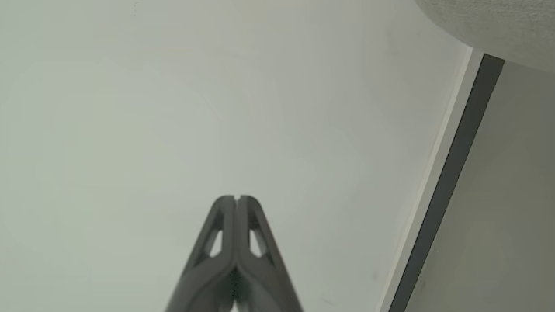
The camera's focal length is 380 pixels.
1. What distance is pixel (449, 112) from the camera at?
70.1 cm.
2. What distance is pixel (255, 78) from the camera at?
62.8 cm.
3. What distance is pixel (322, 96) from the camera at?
65.8 cm.
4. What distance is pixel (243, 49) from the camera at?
60.8 cm.
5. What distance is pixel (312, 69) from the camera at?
63.7 cm.
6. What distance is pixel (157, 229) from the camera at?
71.1 cm.
